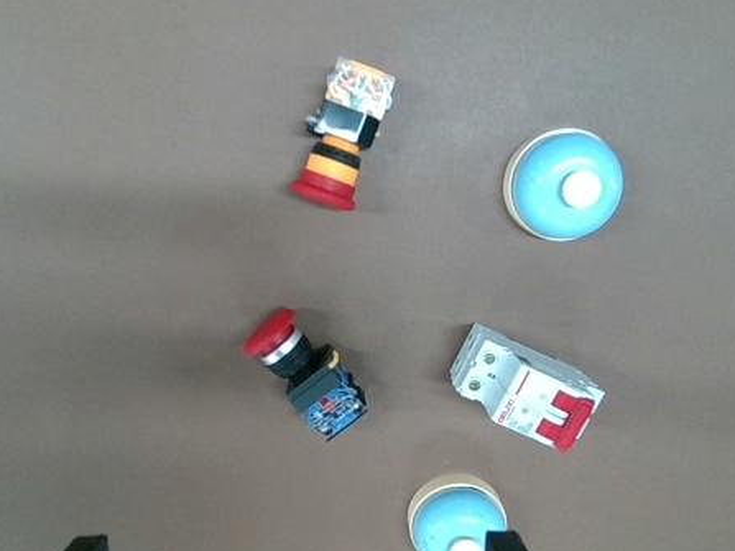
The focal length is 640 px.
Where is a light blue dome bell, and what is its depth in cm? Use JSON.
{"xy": [563, 181], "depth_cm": 33.7}
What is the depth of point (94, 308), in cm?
39.8
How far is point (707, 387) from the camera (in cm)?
40.2
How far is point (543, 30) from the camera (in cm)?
35.3
